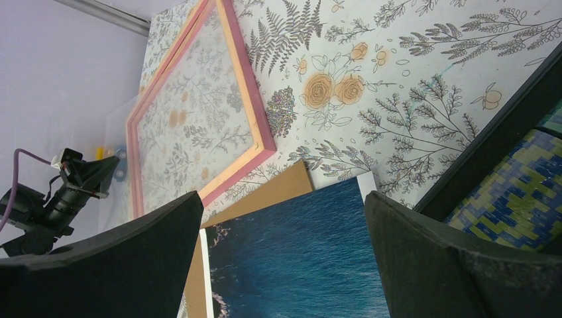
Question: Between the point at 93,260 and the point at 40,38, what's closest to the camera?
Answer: The point at 93,260 is in front.

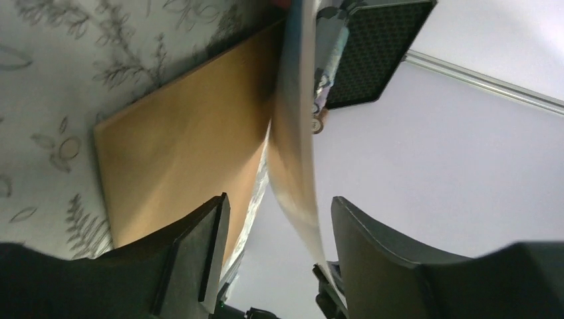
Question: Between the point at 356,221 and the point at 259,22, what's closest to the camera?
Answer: The point at 356,221 is in front.

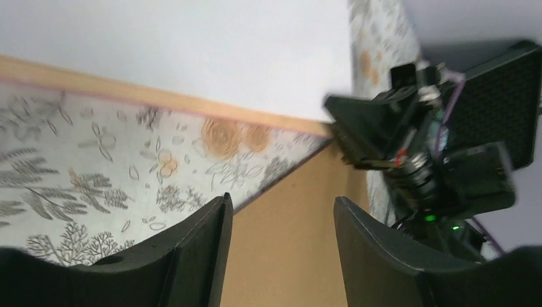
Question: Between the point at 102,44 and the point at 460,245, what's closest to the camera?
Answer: The point at 102,44 is in front.

